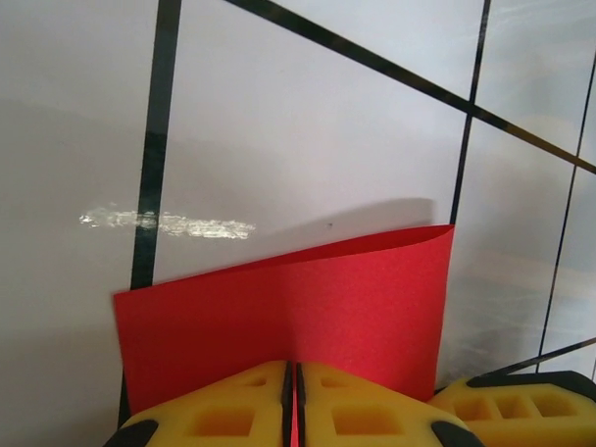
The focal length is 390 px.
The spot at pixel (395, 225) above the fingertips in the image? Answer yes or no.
yes
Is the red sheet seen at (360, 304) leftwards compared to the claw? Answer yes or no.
no
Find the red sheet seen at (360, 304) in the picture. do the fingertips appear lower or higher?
lower
